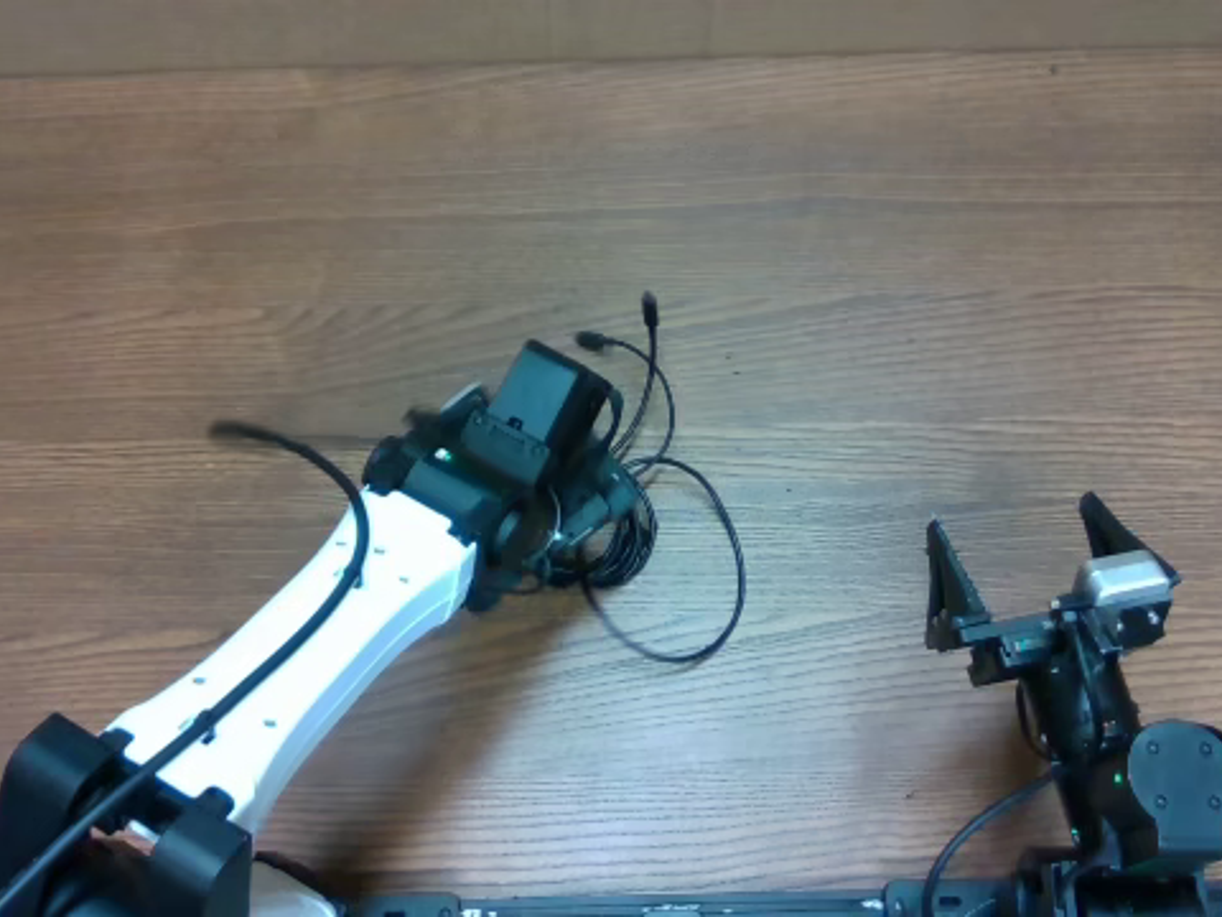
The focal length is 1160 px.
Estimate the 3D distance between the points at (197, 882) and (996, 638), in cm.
46.7
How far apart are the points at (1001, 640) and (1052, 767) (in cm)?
8.1
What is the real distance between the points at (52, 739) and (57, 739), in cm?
0.2
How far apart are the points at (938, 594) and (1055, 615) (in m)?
0.08
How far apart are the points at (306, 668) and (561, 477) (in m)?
0.30
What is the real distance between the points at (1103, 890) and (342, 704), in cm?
43.4
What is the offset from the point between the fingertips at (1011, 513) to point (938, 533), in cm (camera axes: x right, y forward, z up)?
-5.1, -1.2, -1.2
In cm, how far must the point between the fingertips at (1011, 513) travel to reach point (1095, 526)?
5.4
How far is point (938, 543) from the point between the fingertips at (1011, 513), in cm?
5.6
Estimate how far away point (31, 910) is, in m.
0.42
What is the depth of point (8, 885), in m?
0.42
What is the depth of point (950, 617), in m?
0.69
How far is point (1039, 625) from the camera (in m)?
0.68
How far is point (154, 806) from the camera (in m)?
0.44
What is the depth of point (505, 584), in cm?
74.6
